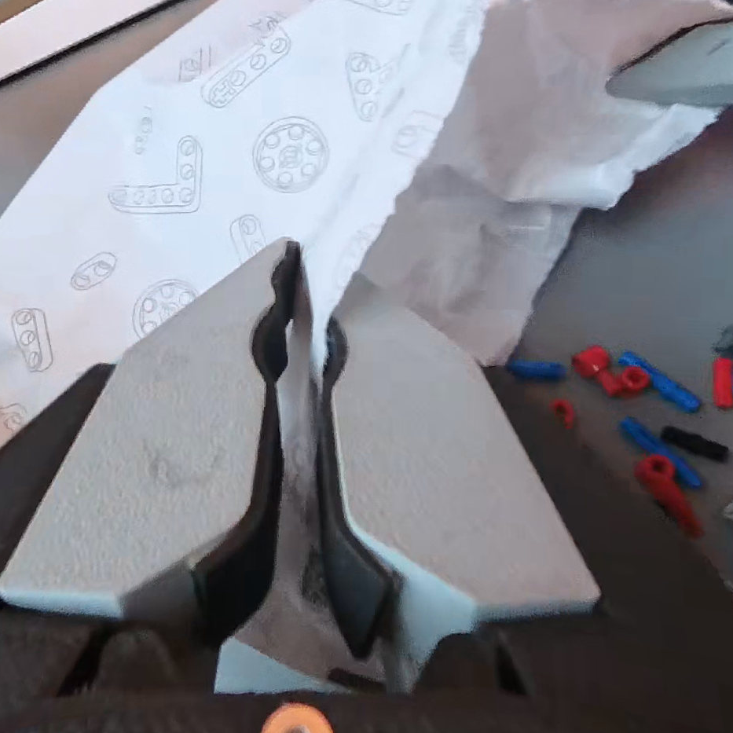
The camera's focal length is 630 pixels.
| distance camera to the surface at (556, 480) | 8.2 centimetres |
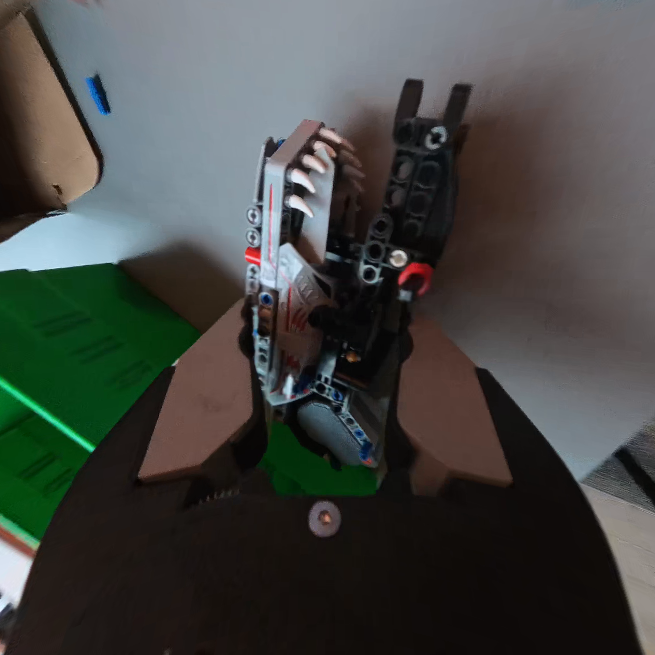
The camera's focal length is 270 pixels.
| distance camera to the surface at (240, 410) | 7.5 centimetres |
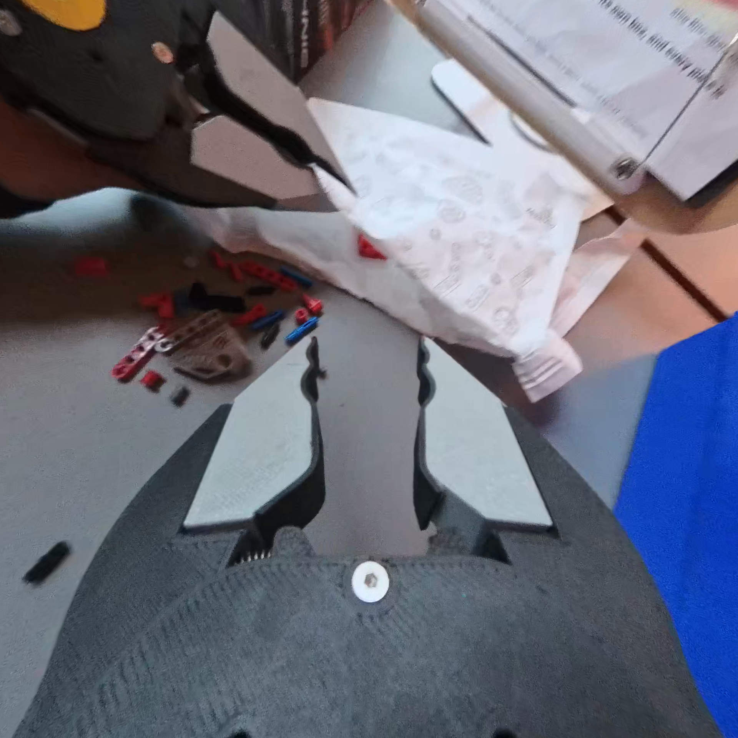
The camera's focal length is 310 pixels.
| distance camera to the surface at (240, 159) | 14.4 centimetres |
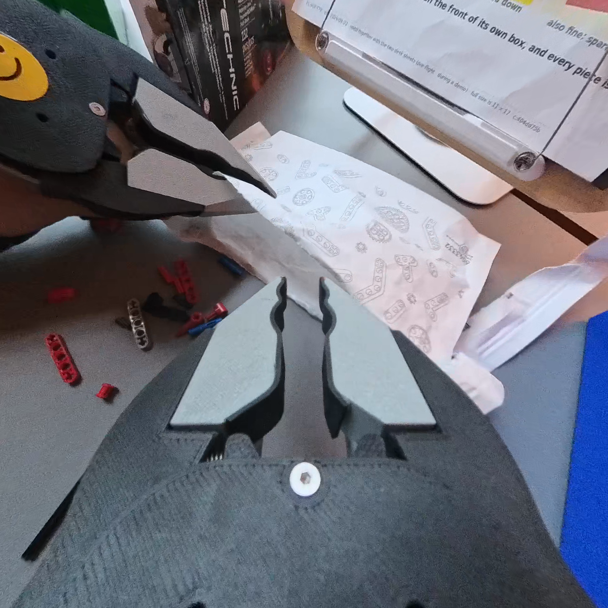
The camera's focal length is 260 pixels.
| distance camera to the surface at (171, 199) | 14.6 centimetres |
